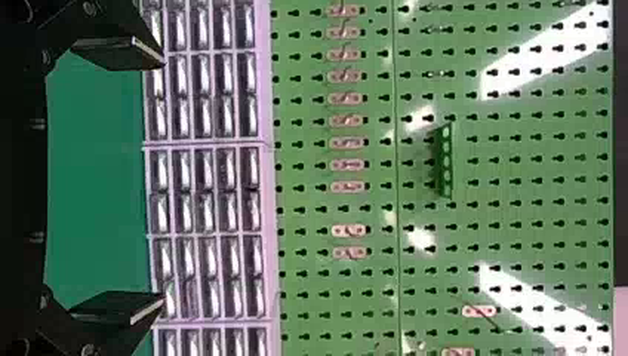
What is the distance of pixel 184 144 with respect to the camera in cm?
58.0

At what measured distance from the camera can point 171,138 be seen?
22.86 inches

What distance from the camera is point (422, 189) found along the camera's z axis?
0.729 m

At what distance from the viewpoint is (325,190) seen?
0.746m

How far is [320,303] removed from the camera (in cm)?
74.0

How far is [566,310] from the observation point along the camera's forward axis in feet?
2.389

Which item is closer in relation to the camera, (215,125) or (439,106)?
(215,125)

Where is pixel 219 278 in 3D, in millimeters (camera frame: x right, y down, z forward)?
(-175, 178, 585)

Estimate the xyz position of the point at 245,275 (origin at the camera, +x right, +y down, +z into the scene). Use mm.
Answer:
(-129, 172, 585)

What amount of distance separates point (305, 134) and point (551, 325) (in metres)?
0.719

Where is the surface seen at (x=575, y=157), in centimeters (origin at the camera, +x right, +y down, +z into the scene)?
(59.2, -5.2, 72.1)

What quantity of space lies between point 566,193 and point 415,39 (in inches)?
19.34

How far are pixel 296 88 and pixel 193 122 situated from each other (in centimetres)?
25.6

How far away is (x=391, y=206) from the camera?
74.0cm

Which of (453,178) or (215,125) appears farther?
(453,178)

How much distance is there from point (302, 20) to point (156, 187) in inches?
18.94

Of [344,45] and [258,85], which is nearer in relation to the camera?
[258,85]

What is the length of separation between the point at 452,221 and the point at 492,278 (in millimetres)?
161

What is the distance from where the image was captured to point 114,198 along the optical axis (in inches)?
19.75

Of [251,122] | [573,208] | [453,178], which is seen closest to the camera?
[251,122]

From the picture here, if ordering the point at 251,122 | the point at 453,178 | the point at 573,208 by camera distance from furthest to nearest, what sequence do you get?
1. the point at 573,208
2. the point at 453,178
3. the point at 251,122

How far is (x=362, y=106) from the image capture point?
727 millimetres

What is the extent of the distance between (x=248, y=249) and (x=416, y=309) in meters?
0.422
